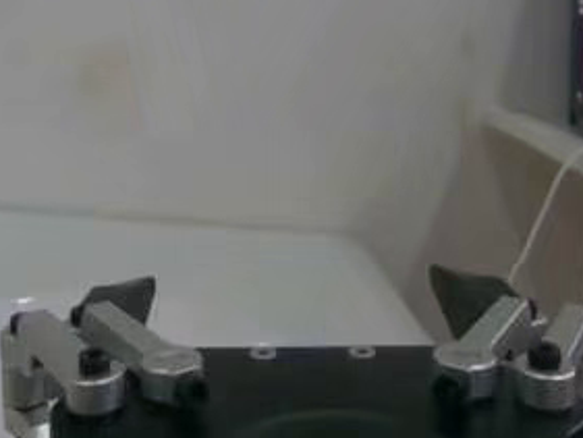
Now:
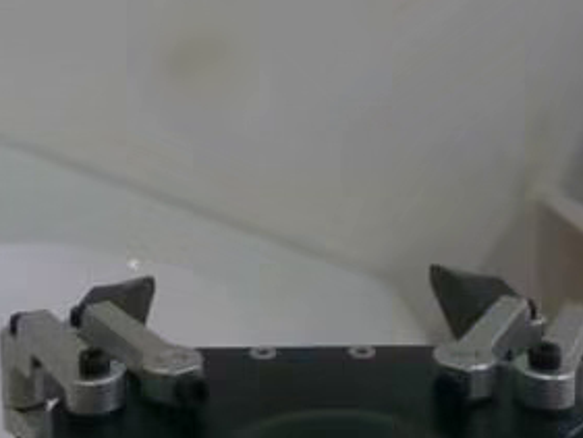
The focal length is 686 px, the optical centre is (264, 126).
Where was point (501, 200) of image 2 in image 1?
[444, 128]
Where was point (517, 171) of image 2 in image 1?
[452, 96]
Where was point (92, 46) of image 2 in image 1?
[0, 89]
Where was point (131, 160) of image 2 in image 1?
[72, 187]
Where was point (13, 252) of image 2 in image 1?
out of view
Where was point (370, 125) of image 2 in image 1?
[294, 91]
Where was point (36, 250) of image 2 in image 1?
out of view
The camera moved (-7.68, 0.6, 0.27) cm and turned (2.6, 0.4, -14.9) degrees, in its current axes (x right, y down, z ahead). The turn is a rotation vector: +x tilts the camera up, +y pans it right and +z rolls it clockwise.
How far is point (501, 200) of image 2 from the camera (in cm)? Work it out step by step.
In image 1: (444, 128)
Lens distortion: small
Corrected for the turn = (444, 128) rotated by (-2.6, -0.4, 14.9) degrees = (429, 204)
Parallax in x = 429 - 501 = -72 px
Pixels from centre = 429 - 264 = 165 px
Depth = (focal length * move right - pixels from centre * move ahead) / parallax = (686 * (-7.68) - 165 * 0.27) / (-72) = (-5268.48 - 44.55) / (-72) = -5313.03 / (-72) = 73.8 cm
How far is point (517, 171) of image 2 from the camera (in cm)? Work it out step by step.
In image 1: (452, 96)
Lens distortion: small
Corrected for the turn = (452, 96) rotated by (-2.6, -0.4, 14.9) degrees = (444, 175)
Parallax in x = 444 - 517 = -73 px
Pixels from centre = 444 - 264 = 180 px
Depth = (focal length * move right - pixels from centre * move ahead) / parallax = (686 * (-7.68) - 180 * 0.27) / (-73) = (-5268.48 - 48.6) / (-73) = -5317.08 / (-73) = 72.8 cm
